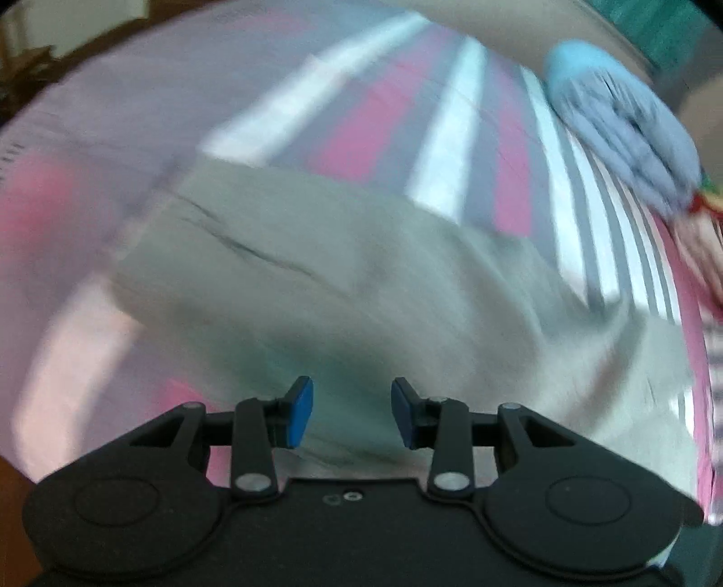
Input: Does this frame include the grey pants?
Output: Yes.
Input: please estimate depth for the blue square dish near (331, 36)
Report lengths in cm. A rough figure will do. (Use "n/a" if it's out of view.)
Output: n/a
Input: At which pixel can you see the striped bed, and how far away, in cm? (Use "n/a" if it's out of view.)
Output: (393, 122), 38 cm
